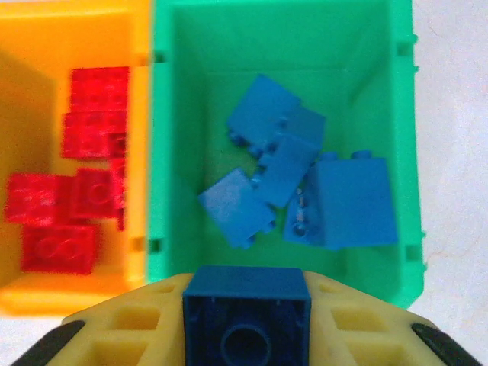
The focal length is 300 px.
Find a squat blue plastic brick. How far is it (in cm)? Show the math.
Pixel: (349, 190)
Opposite edges: (332, 153), (341, 247)
Size in the image = sqrt((341 - 332)^2 + (247 - 153)^2) = 94 px
Physical size: about 4.2 cm
Distance = focal length * physical size / size in the image = 300 * 4.2 / 94 = 13.4 cm
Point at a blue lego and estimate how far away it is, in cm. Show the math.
Pixel: (231, 202)
Opposite edges: (218, 182), (256, 234)
Size in the image = sqrt((256 - 218)^2 + (234 - 182)^2) = 64 px
Physical size: about 3.8 cm
Distance = focal length * physical size / size in the image = 300 * 3.8 / 64 = 17.8 cm
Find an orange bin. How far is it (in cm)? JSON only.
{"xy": [49, 38], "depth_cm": 16.8}
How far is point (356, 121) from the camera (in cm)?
18.4
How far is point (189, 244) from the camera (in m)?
0.17
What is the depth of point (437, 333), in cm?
6.0
